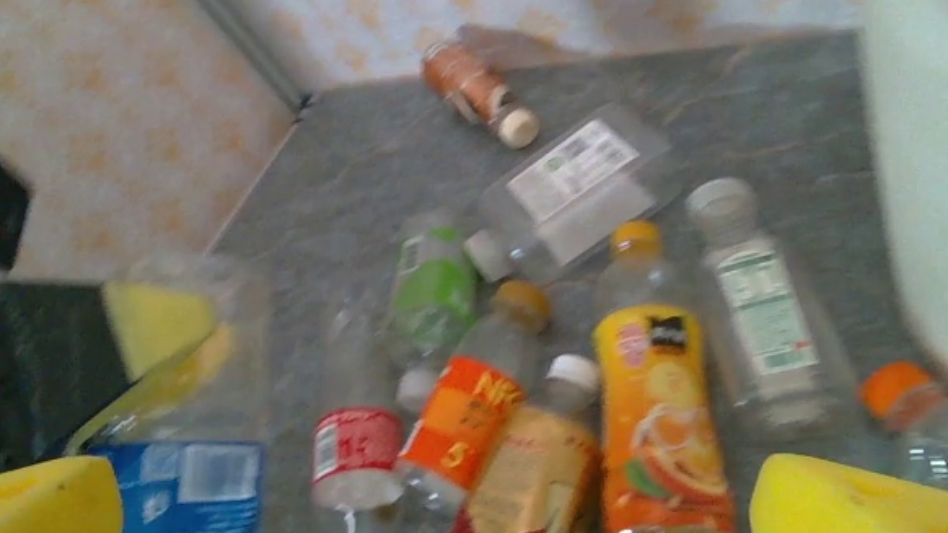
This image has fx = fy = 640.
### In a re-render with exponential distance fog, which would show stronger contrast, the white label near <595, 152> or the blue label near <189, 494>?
the blue label

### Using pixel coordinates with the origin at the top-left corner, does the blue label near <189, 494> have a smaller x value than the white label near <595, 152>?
yes

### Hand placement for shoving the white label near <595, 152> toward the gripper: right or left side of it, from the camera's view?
right

